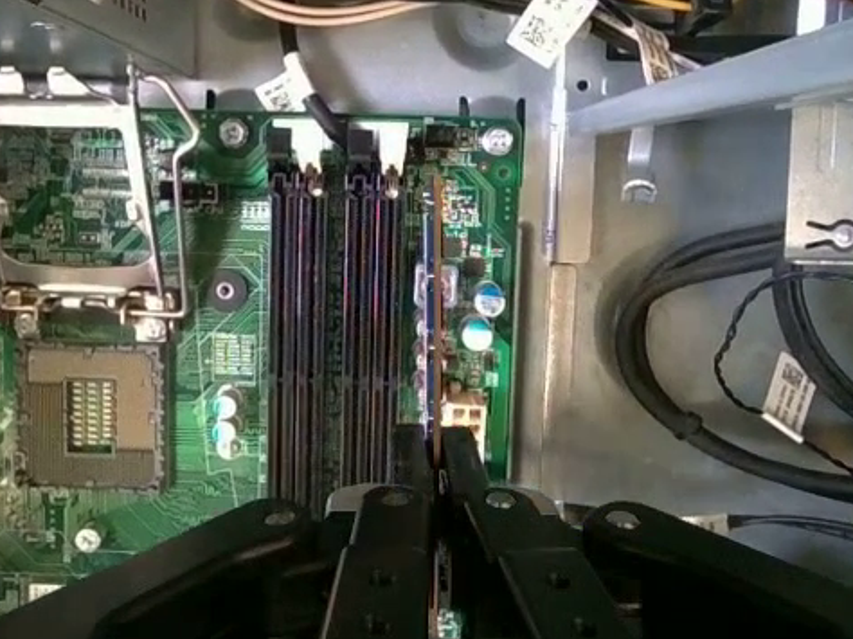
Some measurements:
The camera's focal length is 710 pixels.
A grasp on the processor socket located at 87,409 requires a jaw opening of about 4 cm.
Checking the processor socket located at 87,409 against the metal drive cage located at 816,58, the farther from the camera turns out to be the processor socket.
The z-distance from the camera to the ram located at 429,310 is 19 cm.
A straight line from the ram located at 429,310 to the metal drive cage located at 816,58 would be 12 cm long.
